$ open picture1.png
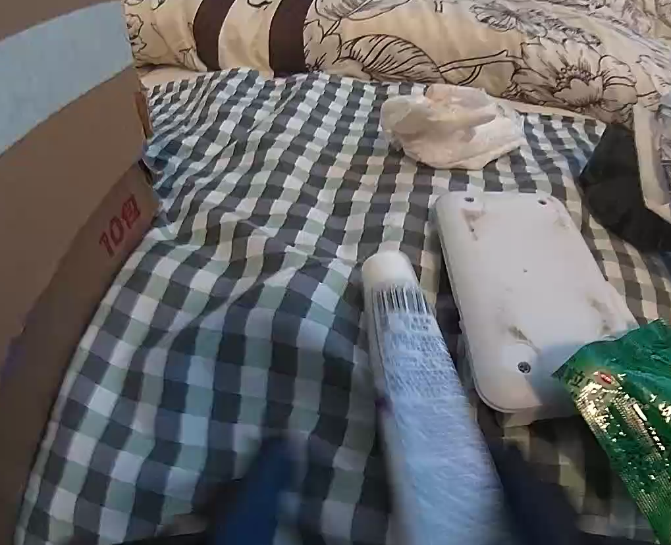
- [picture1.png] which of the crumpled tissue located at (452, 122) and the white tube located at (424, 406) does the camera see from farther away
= crumpled tissue
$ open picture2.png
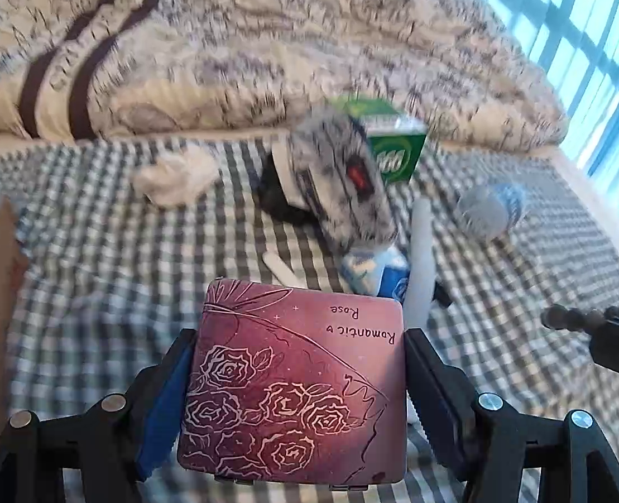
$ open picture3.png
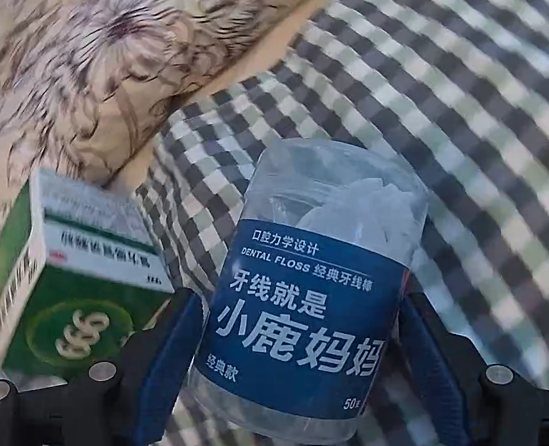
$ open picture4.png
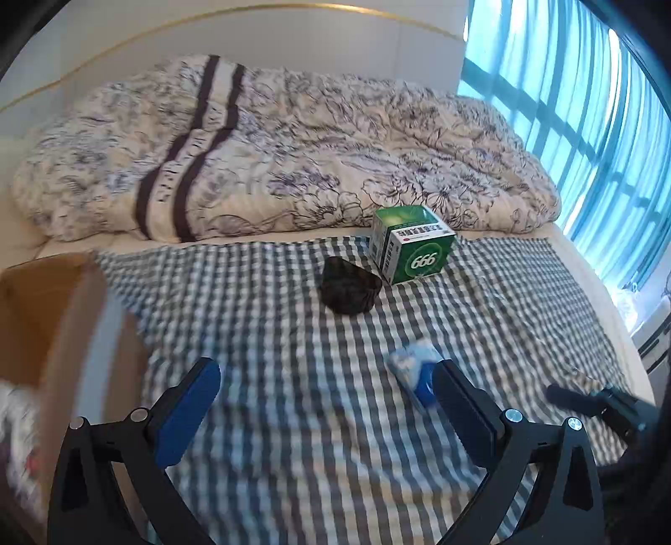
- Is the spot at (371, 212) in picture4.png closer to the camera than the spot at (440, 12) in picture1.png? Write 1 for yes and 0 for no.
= 0
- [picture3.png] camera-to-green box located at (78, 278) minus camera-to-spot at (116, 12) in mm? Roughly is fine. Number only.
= -51
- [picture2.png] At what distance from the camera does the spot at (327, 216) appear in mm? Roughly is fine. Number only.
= 283
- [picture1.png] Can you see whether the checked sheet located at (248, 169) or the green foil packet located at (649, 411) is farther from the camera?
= checked sheet
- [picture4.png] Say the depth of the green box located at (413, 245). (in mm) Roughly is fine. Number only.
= 295
